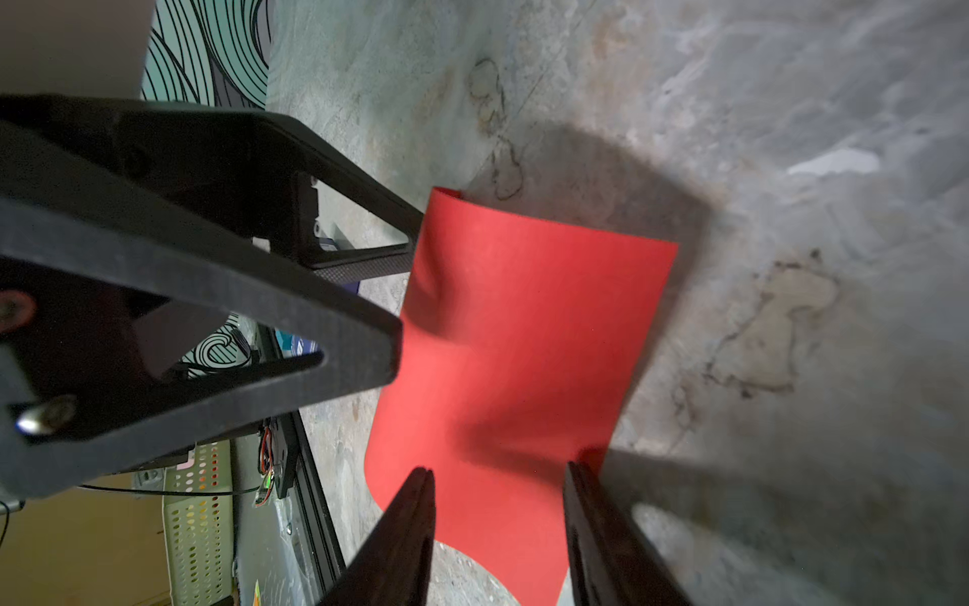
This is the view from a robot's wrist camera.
What is the full left/right, up/down, forward/back move of the jaws toward the paper at column 524, row 324 (metres)? Answer in JSON. Use signs: + is right and up and forward.
=> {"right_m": 0.007, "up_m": 0.042, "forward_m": 0.015}
